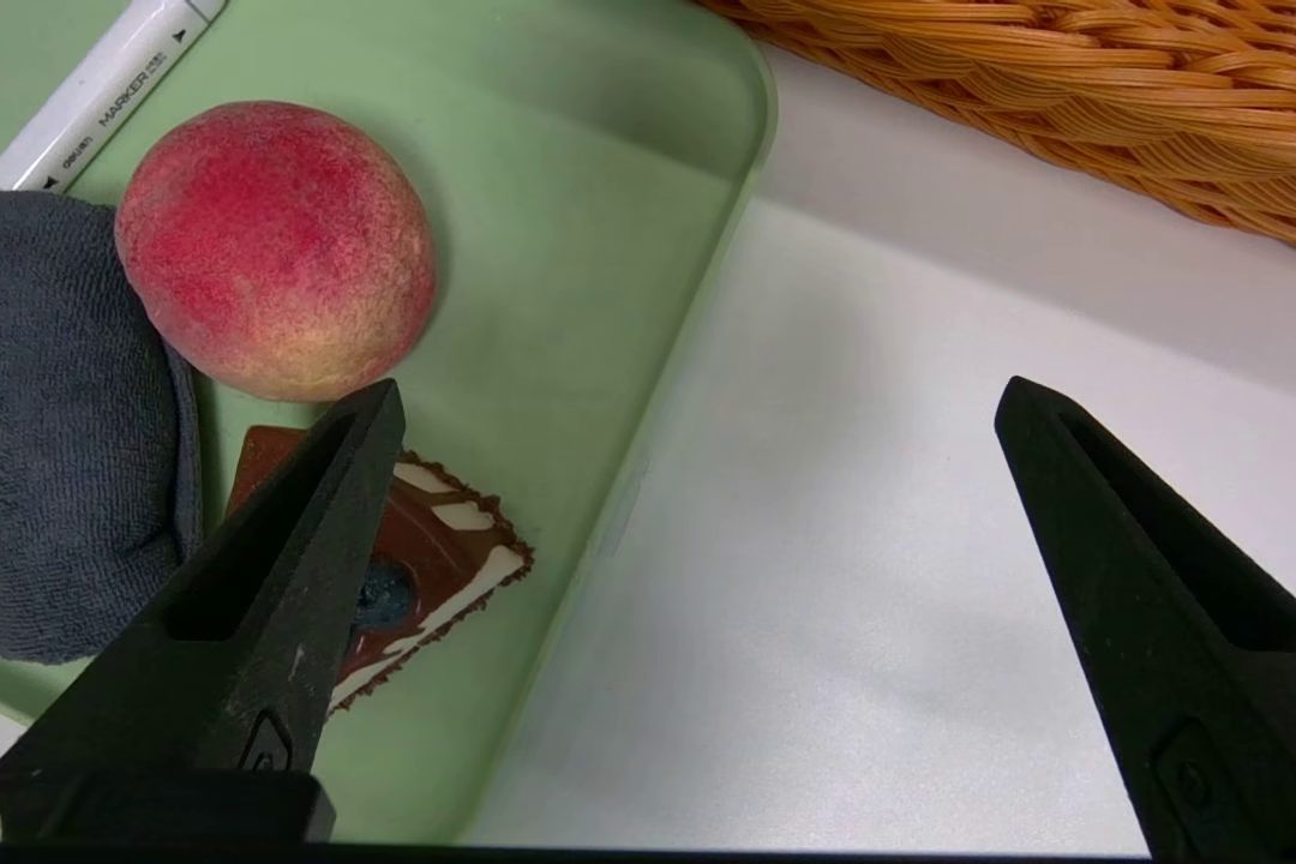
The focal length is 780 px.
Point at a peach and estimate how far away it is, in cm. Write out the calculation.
Location: (274, 235)
Opposite edges: (151, 321), (407, 181)
Span in pixels = sqrt((407 - 151)^2 + (321 - 181)^2) = 292 px
Physical span: about 6.8 cm
Distance = focal length * physical span / span in pixels = 780 * 6.8 / 292 = 18.2 cm
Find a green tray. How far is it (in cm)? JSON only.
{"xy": [568, 115], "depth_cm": 23.8}
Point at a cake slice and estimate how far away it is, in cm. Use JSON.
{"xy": [450, 553], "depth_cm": 18.3}
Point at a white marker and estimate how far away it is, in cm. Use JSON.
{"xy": [51, 139], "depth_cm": 23.5}
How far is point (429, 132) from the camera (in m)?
0.24
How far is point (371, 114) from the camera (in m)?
0.24
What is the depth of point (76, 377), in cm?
19.8
